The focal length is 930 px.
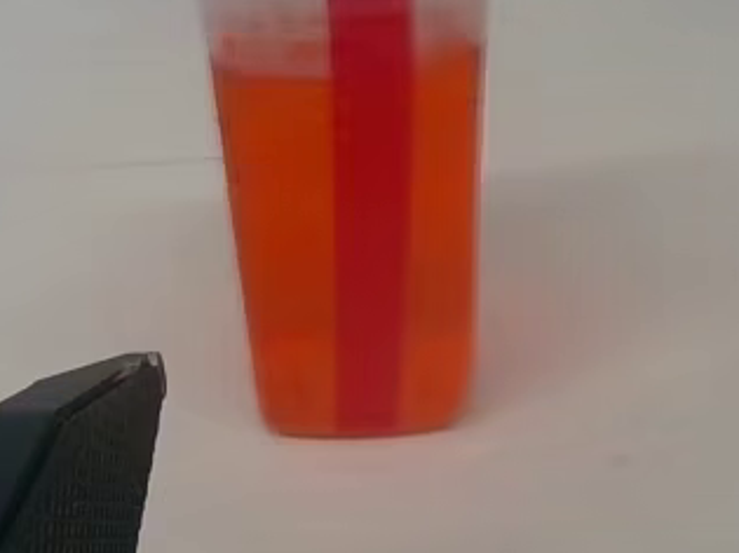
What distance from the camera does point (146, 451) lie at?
0.327ft

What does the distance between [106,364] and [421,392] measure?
0.286 ft

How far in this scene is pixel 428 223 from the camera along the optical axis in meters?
0.162

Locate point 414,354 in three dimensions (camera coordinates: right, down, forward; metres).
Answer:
(0.009, 0.015, 0.174)

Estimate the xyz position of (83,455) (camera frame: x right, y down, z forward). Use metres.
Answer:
(-0.024, 0.015, 0.079)

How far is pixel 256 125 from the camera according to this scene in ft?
0.498

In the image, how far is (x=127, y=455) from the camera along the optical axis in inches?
3.68

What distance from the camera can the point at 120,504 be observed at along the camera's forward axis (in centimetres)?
8.9

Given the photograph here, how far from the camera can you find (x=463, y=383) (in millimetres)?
182

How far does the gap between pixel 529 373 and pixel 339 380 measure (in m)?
0.043

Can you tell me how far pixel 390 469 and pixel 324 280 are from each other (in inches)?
1.54

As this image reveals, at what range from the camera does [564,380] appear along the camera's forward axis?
192 millimetres

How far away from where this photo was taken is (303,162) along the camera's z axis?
15.4cm

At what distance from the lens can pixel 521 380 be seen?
0.632 feet

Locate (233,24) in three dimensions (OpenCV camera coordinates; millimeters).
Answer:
(-21, -39, 146)
